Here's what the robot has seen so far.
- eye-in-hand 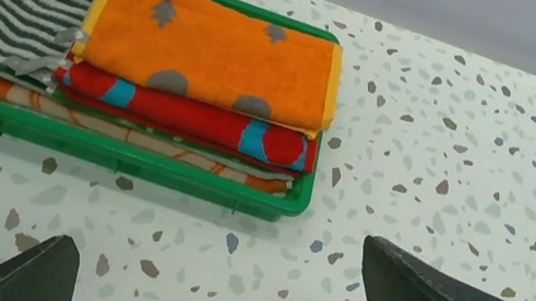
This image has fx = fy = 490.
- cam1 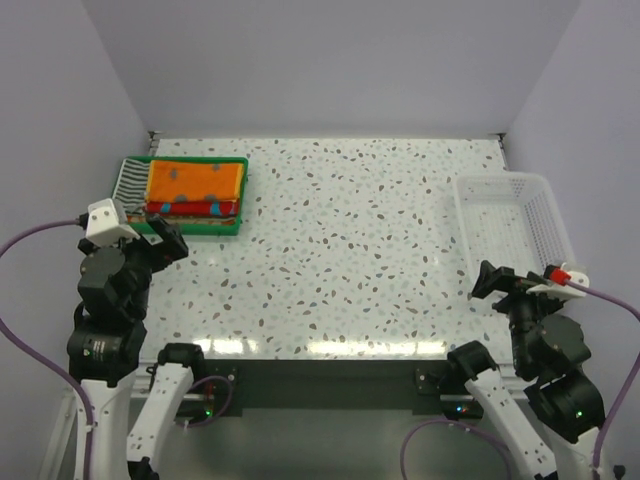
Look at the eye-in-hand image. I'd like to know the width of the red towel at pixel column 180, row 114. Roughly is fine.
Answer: 3 cm
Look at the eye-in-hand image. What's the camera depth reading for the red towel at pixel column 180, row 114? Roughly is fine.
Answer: 46 cm
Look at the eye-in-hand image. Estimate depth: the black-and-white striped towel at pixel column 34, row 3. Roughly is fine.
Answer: 52 cm
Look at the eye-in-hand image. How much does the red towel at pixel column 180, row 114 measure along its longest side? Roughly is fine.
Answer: 25 cm
